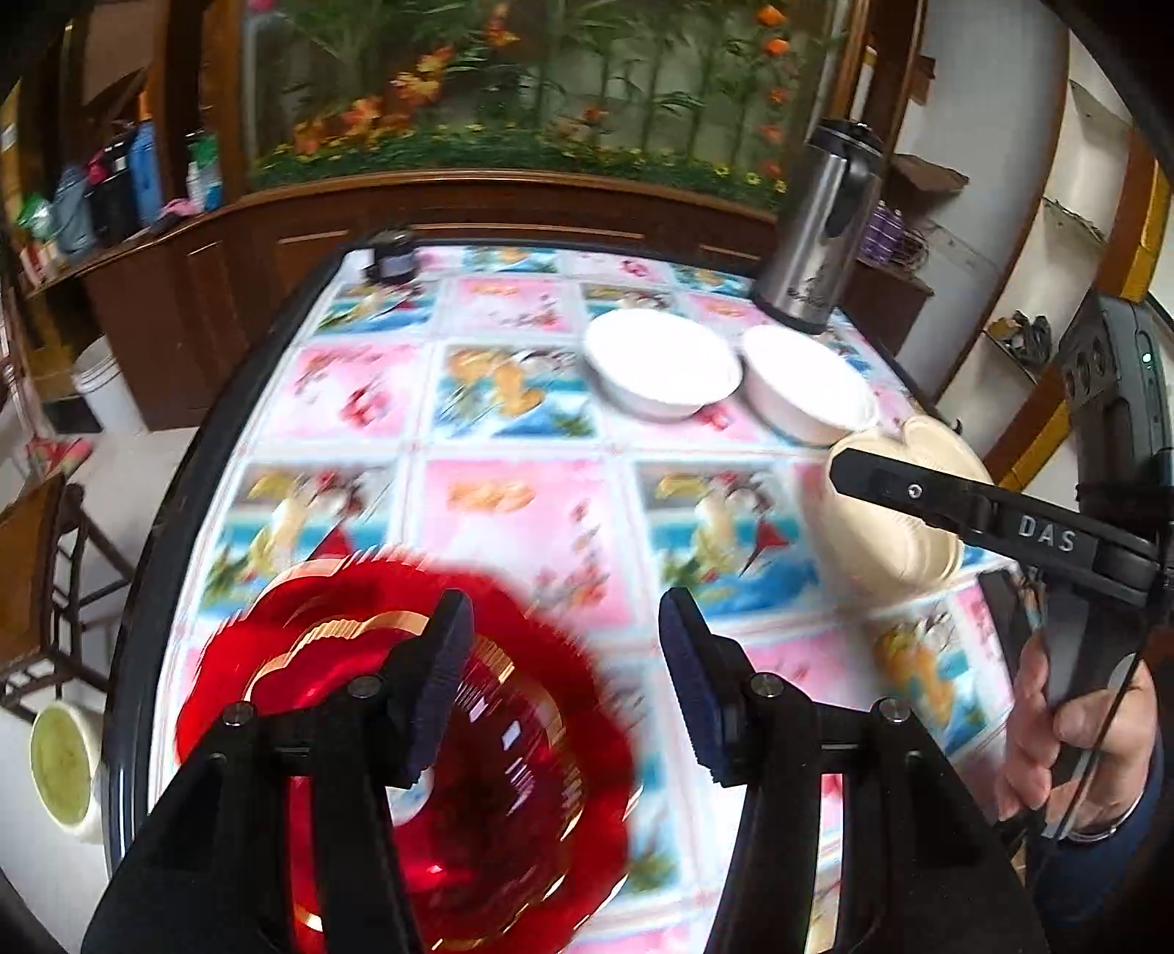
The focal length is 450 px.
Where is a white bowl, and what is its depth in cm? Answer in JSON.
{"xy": [662, 365], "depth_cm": 40.3}
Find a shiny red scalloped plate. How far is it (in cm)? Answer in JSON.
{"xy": [585, 859], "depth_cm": 13.5}
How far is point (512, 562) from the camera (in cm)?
26.5
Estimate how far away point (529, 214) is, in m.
1.101
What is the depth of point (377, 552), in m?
0.255
